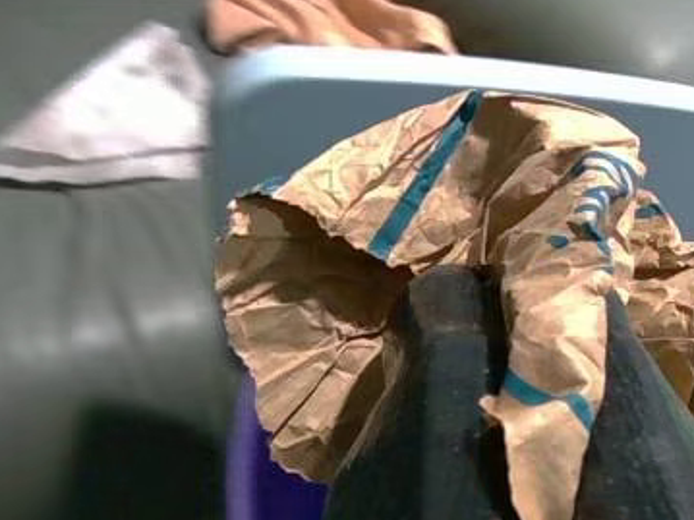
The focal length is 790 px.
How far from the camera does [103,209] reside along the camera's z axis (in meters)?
0.528

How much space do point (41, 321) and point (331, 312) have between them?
38.0cm

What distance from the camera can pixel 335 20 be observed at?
2.486ft

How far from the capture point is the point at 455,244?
4.00 inches

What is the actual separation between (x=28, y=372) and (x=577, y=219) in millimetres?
406

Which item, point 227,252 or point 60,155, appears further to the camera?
point 60,155

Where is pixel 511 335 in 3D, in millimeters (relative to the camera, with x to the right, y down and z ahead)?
(15, 7, 69)

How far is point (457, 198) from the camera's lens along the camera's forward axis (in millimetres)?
105

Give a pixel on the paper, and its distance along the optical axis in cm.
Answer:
(520, 225), 9.2 cm

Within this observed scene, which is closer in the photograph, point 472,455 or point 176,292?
point 472,455

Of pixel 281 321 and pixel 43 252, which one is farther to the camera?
pixel 43 252

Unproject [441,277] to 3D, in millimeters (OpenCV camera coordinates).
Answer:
(11, 2, 90)

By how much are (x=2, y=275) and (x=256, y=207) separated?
40.3 cm

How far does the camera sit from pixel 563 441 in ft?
0.195

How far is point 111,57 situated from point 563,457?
25.97 inches

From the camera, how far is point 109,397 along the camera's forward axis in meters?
0.451

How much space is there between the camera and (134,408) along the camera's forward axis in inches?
17.95

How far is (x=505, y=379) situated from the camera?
6.5cm
